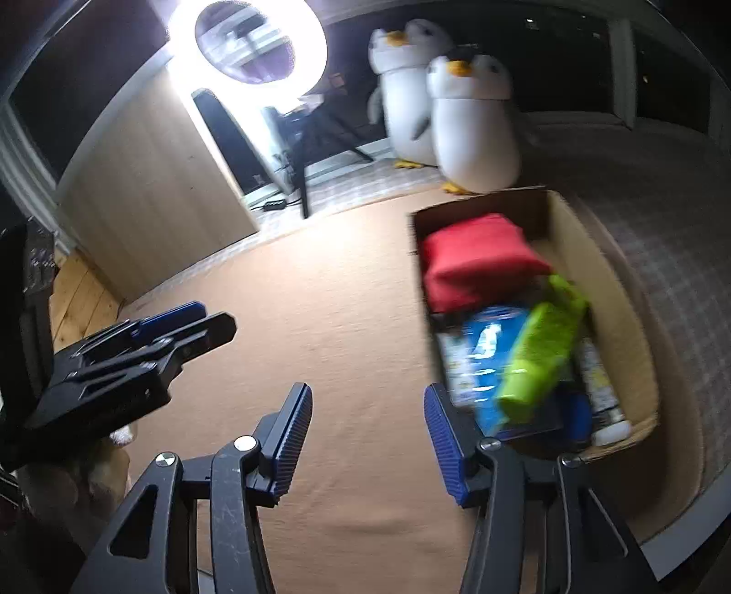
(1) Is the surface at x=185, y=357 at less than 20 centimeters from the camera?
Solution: yes
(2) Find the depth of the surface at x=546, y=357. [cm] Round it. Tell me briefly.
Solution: The surface at x=546, y=357 lies at roughly 17 centimeters from the camera.
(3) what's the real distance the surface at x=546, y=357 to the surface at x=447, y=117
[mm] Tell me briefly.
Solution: The 3D distance between the surface at x=546, y=357 and the surface at x=447, y=117 comes to 296 millimeters.
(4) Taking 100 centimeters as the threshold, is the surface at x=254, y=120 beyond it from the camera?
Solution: no
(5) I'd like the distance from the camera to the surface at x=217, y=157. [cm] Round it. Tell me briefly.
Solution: In camera coordinates, the surface at x=217, y=157 has a depth of 41 centimeters.
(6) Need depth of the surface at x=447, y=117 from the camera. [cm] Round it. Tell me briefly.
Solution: Seen from the camera, the surface at x=447, y=117 lies at a depth of 28 centimeters.
